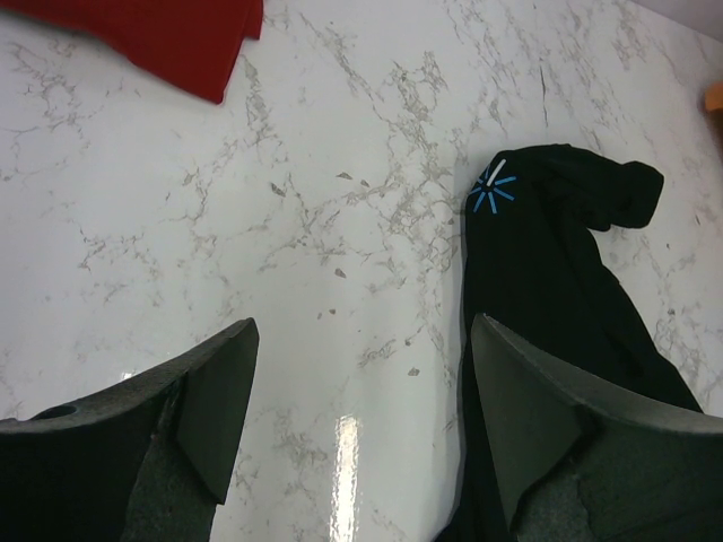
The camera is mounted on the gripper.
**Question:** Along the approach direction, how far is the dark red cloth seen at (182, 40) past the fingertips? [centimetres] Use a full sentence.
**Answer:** Depth-wise, along the approach, the dark red cloth lies in front of the fingers by 29.0 cm.

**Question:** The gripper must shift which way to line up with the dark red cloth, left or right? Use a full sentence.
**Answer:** Relative to the end effector, the dark red cloth falls on the left.

